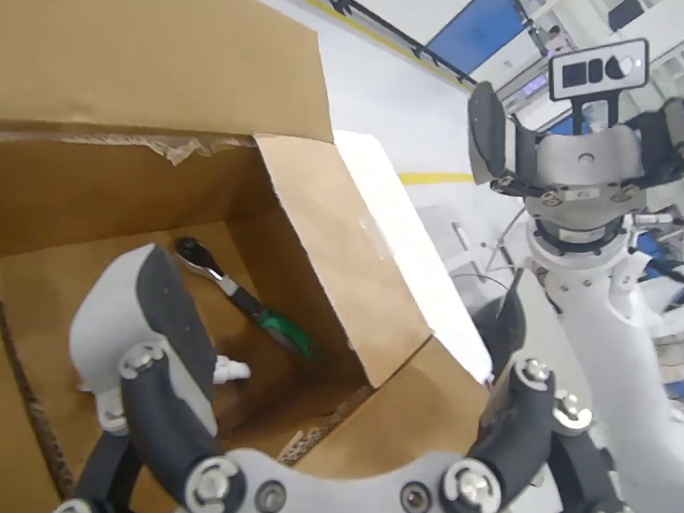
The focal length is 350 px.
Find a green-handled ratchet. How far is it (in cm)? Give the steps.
Location: (249, 299)
Endpoints: (176, 240), (314, 357)
Apparent size = sqrt((314 - 176)^2 + (357 - 240)^2) = 181 px
Real size ≈ 19.7 cm
Depth = focal length * real size / apparent size = 350 * 19.7 / 181 = 38.1 cm
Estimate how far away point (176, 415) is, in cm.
7.2
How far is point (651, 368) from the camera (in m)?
0.318
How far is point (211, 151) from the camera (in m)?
0.273
